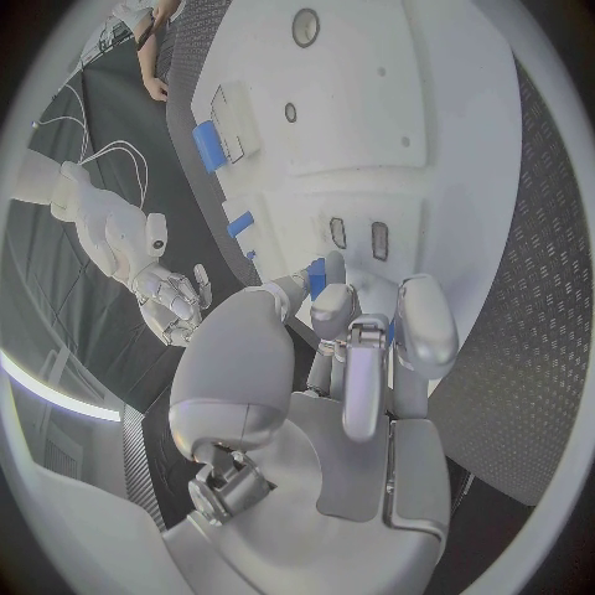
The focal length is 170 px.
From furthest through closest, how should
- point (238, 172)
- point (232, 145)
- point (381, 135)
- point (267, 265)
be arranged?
point (267, 265), point (238, 172), point (232, 145), point (381, 135)

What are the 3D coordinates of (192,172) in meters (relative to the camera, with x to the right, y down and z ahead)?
(-0.318, -0.294, 0.387)

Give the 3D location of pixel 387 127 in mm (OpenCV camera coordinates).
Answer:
(43, -69, 62)

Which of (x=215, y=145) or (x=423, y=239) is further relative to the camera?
(x=215, y=145)

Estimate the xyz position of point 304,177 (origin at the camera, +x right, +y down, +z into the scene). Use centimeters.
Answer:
(0.3, -8.3, 13.2)

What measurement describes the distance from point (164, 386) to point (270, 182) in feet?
4.982

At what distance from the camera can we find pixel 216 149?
185mm

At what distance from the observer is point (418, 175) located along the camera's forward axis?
0.070 meters

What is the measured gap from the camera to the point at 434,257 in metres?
0.087

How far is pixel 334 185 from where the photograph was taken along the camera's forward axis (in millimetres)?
115

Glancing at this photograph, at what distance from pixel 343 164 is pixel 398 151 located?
3.6 centimetres

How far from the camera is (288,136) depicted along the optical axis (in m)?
0.111

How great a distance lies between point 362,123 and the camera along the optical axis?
0.070 m

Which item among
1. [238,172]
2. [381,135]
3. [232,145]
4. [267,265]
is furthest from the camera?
[267,265]

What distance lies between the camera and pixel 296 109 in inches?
3.57

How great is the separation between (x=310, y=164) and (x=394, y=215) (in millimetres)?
68

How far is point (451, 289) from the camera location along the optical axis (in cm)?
8.6

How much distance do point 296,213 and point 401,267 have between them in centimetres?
10.8

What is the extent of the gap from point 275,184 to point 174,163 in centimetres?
86.4

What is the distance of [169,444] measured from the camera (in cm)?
75.5

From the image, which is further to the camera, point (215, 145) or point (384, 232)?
point (215, 145)

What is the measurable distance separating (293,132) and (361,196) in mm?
65

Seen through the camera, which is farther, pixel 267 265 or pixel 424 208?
pixel 267 265
